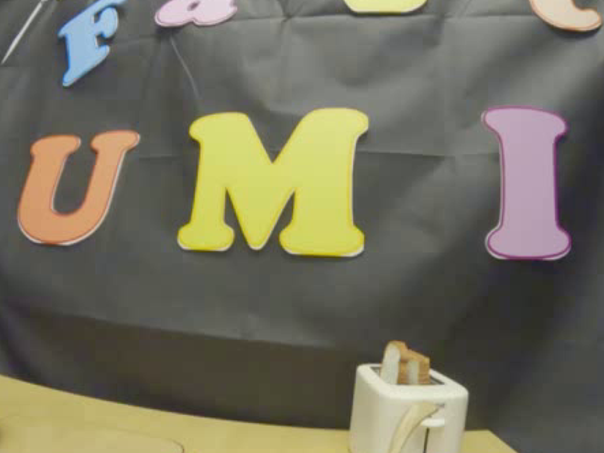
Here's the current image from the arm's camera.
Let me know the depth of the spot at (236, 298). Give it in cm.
Around 77.0 centimeters.
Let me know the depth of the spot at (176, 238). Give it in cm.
Around 82.6 centimeters.
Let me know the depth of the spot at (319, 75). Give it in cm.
Around 86.4 centimeters.
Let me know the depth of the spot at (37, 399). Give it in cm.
Around 71.8 centimeters.
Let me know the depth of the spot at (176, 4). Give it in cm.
Around 103.8 centimeters.
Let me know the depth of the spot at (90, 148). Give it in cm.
Around 94.2 centimeters.
